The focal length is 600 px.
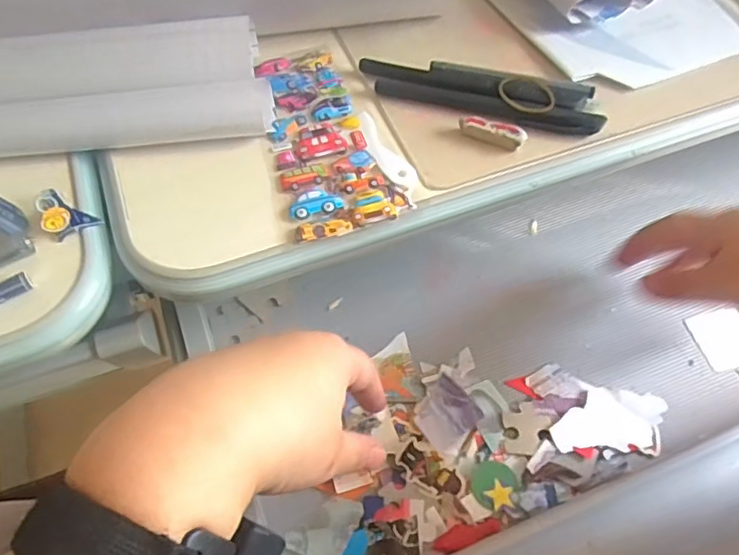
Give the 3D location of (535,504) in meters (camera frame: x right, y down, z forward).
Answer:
(0.101, 0.137, 0.362)

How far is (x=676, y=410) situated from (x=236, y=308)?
31.3 centimetres

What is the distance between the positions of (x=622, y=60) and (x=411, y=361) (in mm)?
244

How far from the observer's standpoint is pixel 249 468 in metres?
0.21

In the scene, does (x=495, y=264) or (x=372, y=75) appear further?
(x=495, y=264)

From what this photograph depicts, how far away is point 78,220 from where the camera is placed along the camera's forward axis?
1.060ft

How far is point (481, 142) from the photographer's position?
1.153 feet

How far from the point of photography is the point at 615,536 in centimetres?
33.2

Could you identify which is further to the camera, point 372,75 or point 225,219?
point 372,75

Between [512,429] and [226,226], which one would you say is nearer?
[226,226]

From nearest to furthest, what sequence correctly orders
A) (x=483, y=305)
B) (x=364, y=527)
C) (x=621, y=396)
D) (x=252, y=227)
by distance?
(x=252, y=227) → (x=364, y=527) → (x=621, y=396) → (x=483, y=305)

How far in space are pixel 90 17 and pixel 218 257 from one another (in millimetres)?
187

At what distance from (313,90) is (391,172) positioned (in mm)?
85

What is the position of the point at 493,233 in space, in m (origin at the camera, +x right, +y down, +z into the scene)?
(0.099, -0.035, 0.475)

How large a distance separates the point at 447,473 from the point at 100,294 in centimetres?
22.6

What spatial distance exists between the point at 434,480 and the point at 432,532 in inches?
1.18

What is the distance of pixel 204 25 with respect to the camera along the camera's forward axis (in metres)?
0.37

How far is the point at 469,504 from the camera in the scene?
0.36 metres

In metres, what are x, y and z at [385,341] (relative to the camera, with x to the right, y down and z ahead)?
(0.012, 0.046, 0.428)

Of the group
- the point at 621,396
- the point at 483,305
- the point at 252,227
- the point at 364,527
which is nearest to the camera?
the point at 252,227

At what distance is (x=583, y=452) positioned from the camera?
0.38 meters

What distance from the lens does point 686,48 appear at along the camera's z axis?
0.40 metres

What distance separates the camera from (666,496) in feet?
1.12
